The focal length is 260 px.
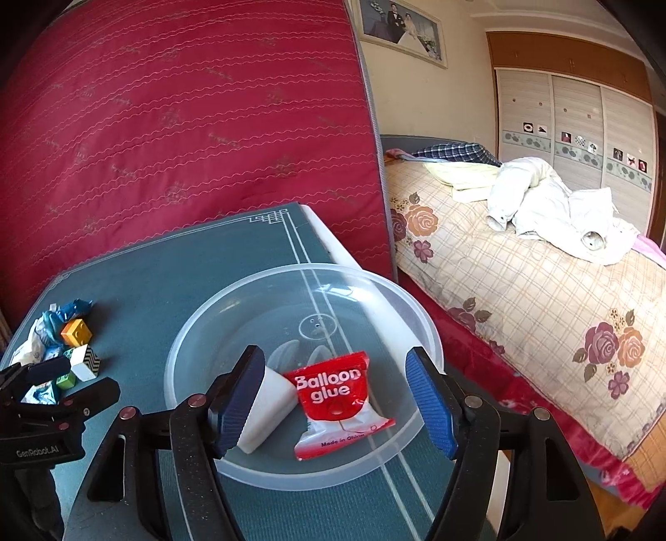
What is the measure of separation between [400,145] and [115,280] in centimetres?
170.2

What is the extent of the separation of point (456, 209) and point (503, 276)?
302mm

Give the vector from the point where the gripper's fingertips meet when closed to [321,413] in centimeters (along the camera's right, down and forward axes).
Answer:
(-0.9, 4.8, 2.2)

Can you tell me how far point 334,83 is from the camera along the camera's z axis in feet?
2.065

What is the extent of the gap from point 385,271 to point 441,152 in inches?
26.81

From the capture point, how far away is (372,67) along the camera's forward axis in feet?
4.606

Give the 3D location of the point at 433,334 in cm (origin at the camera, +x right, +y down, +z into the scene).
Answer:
(8.0, 4.1, 19.0)

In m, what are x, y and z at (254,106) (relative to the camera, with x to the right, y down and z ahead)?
(-0.222, -0.500, 0.579)

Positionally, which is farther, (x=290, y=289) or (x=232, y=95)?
(x=232, y=95)

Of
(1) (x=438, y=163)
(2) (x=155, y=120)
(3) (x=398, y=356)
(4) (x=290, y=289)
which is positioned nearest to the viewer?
(3) (x=398, y=356)

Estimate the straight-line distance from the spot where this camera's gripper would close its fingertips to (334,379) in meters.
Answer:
0.053

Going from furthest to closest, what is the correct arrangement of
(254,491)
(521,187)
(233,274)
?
1. (521,187)
2. (233,274)
3. (254,491)

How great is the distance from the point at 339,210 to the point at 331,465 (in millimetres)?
691

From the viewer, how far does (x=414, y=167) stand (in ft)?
3.320

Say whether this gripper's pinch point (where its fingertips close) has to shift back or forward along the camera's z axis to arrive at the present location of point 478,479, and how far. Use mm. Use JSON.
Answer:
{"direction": "back", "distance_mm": 89}

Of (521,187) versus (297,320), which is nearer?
(297,320)

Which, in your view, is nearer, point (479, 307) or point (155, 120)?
point (155, 120)

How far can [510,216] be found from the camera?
0.697 m

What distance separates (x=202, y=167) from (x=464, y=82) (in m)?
2.794

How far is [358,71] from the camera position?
0.640 meters

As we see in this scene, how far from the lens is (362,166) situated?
732 millimetres

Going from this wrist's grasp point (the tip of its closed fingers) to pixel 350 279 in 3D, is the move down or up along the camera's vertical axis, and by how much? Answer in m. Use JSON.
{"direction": "up", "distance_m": 0.040}

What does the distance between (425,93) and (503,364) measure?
7.221ft

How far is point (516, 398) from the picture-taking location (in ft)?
1.997

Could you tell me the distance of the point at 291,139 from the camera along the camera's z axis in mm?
639

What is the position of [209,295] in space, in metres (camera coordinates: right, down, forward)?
(-0.161, 0.017, 0.308)

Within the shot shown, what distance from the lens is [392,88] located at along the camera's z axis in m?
1.550
